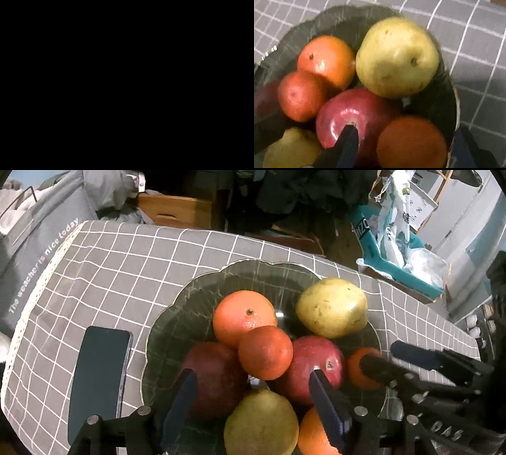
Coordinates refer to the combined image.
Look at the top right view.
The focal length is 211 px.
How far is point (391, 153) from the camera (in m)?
0.124
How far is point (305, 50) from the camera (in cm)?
20.2
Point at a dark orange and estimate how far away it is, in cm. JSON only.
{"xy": [410, 148], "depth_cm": 12.2}
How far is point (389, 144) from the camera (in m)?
0.127
